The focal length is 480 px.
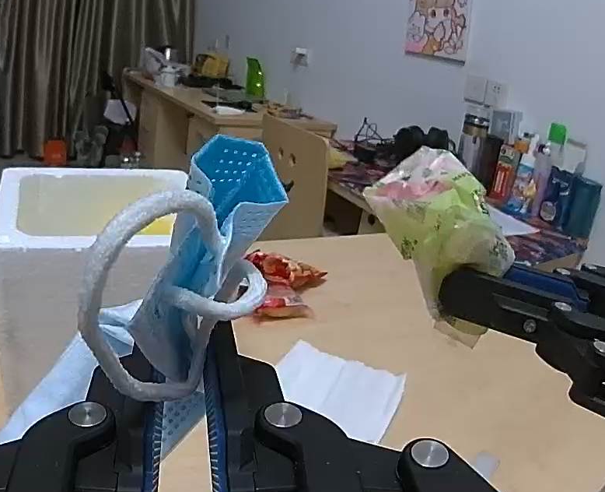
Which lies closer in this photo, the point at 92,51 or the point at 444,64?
the point at 444,64

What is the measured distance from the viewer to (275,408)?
0.09 m

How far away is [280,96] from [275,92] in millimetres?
51

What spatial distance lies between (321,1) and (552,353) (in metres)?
2.23

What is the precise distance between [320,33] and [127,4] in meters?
1.93

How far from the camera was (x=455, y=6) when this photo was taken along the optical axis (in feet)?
4.69

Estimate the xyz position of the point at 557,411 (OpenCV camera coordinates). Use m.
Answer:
(0.299, 0.188, 0.467)

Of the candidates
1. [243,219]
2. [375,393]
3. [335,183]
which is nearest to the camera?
[243,219]

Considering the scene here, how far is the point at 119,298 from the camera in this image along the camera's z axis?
305 mm

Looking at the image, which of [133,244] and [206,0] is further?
[206,0]

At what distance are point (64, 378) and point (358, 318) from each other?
0.48 meters

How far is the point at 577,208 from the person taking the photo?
3.688 feet

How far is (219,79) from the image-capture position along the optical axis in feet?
9.28

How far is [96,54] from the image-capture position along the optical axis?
3140 millimetres

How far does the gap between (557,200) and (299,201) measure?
0.71 m

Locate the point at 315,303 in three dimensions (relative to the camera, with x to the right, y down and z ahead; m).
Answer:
(0.017, 0.072, 0.601)

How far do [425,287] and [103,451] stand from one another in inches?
5.71

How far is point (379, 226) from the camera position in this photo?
43.01 inches

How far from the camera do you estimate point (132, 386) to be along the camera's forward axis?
0.08 meters

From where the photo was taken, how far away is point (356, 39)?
188.8 cm

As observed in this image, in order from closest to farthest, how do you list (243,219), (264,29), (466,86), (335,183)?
1. (243,219)
2. (335,183)
3. (466,86)
4. (264,29)

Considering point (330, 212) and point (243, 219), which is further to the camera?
point (330, 212)

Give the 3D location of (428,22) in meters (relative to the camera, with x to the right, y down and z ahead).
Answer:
(0.487, -0.766, 1.546)
